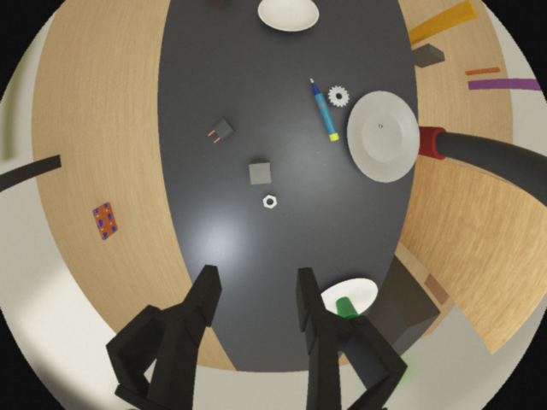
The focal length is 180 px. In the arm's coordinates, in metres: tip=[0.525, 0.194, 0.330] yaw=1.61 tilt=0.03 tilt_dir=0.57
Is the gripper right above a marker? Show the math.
Marker: at (325, 113)
Where the gripper would land: (267, 181)
Error right in the picture ≈ 0.110 m
Error up in the picture ≈ 0.133 m
Picture right, in the arm's axes = (cos(yaw), sin(yaw)) = (cos(1.61), sin(1.61)) = (-0.039, 0.999)
Picture up, in the arm's axes = (-sin(yaw), cos(yaw)) = (-0.999, -0.039)
Move = error right × picture right + error up × picture up = 0.110 × (-0.039, 0.999) + 0.133 × (-0.999, -0.039) = (-0.137, 0.105) m
New position = tip + move = (0.525, 0.194) + (-0.137, 0.105) = (0.388, 0.299) m
Distance to move = √((-0.137)² + 0.105²) = 0.173 m
Lined up (within 0.02 m)? 0.173 ≥ 0.02, so no
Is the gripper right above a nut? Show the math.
Nut: at (269, 204)
Where the gripper would land: (267, 181)
Error right in the picture ≈ 0.003 m
Error up in the picture ≈ -0.058 m
Picture right, in the arm's axes = (cos(yaw), sin(yaw)) = (cos(1.61), sin(1.61)) = (-0.039, 0.999)
Picture up, in the arm's axes = (-sin(yaw), cos(yaw)) = (-0.999, -0.039)
Move = error right × picture right + error up × picture up = 0.003 × (-0.039, 0.999) + (-0.058) × (-0.999, -0.039) = (0.058, 0.005) m
New position = tip + move = (0.525, 0.194) + (0.058, 0.005) = (0.583, 0.199) m
Distance to move = √(0.058² + 0.005²) = 0.058 m
Lined up (within 0.02 m)? 0.058 ≥ 0.02, so no
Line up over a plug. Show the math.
Plug: at (222, 129)
Where the gripper would land: (267, 181)
Error right in the picture ≈ -0.084 m
Error up in the picture ≈ 0.099 m
Picture right, in the arm's axes = (cos(yaw), sin(yaw)) = (cos(1.61), sin(1.61)) = (-0.039, 0.999)
Picture up, in the arm's axes = (-sin(yaw), cos(yaw)) = (-0.999, -0.039)
Move = error right × picture right + error up × picture up = -0.084 × (-0.039, 0.999) + 0.099 × (-0.999, -0.039) = (-0.096, -0.088) m
New position = tip + move = (0.525, 0.194) + (-0.096, -0.088) = (0.429, 0.106) m
Distance to move = √((-0.096)² + (-0.088)²) = 0.130 m
Already lined up (within 0.02 m)? 0.130 ≥ 0.02, so no
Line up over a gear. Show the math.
Gear: at (339, 95)
Where the gripper would land: (267, 181)
Error right in the picture ≈ 0.142 m
Error up in the picture ≈ 0.176 m
Picture right, in the arm's axes = (cos(yaw), sin(yaw)) = (cos(1.61), sin(1.61)) = (-0.039, 0.999)
Picture up, in the arm's axes = (-sin(yaw), cos(yaw)) = (-0.999, -0.039)
Move = error right × picture right + error up × picture up = 0.142 × (-0.039, 0.999) + 0.176 × (-0.999, -0.039) = (-0.181, 0.135) m
New position = tip + move = (0.525, 0.194) + (-0.181, 0.135) = (0.344, 0.329) m
Distance to move = √((-0.181)² + 0.135²) = 0.226 m
Already lined up (within 0.02 m)? 0.226 ≥ 0.02, so no
